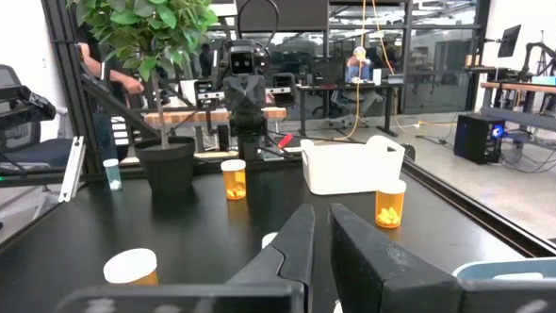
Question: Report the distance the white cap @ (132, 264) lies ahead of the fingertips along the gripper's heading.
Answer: around 145 millimeters

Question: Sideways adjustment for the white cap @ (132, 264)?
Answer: 167 millimeters to the left

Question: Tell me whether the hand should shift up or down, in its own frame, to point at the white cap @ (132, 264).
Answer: down

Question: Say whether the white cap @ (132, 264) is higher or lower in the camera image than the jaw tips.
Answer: lower

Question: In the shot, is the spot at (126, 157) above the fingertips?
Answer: yes

